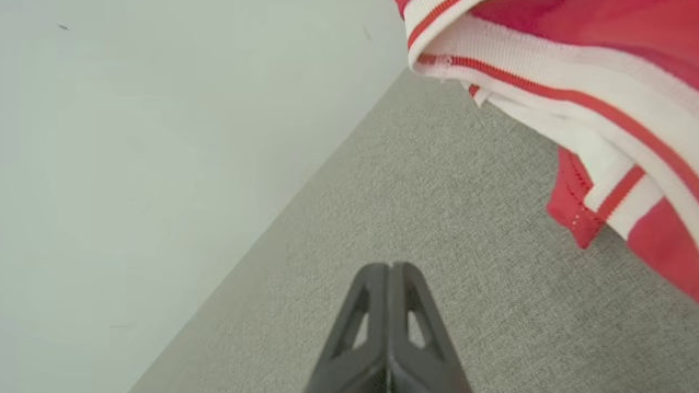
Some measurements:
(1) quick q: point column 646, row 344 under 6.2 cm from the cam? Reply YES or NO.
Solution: NO
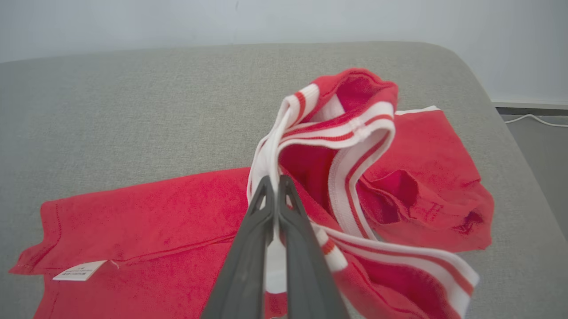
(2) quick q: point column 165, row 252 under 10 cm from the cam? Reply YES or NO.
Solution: NO
